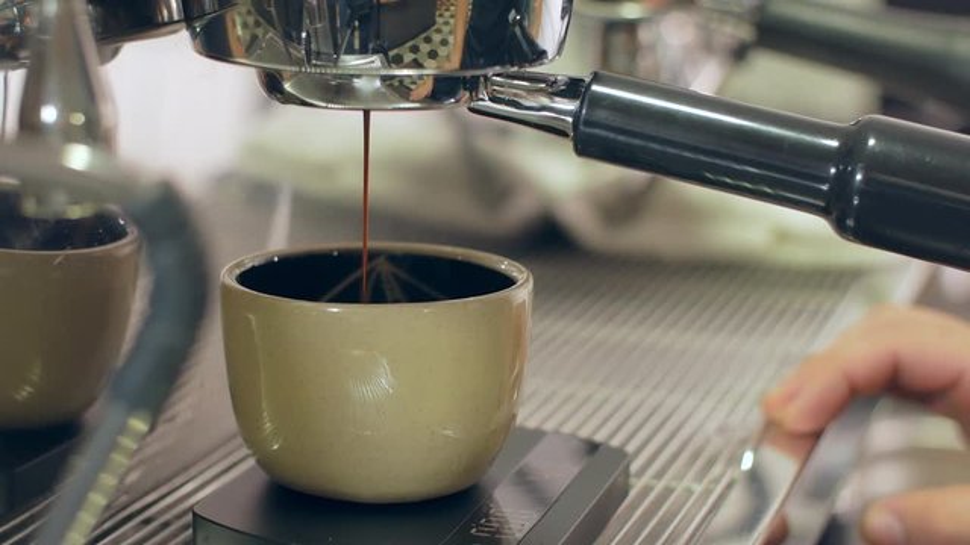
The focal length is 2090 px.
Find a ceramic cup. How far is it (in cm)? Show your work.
Location: (376, 365)
Edge pixels: (228, 368), (525, 362)
Size in the image = √((525 − 228)² + (368 − 362)²) = 297 px
True size ≈ 7.6 cm
Depth = focal length × true size / size in the image = 2090 × 7.6 / 297 = 53.5 cm
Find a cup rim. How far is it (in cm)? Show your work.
Location: (411, 247)
Edge pixels: (220, 274), (529, 271)
Size in the image = √((529 − 220)² + (274 − 271)²) = 309 px
True size ≈ 8.3 cm
Depth = focal length × true size / size in the image = 2090 × 8.3 / 309 = 56.1 cm
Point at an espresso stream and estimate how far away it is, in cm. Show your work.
Location: (366, 209)
Edge pixels: (364, 302), (367, 111)
Size in the image = √((367 − 364)² + (302 − 111)²) = 191 px
True size ≈ 5.2 cm
Depth = focal length × true size / size in the image = 2090 × 5.2 / 191 = 56.9 cm
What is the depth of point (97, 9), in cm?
53.4
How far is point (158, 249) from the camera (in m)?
0.478
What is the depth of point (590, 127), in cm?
50.4
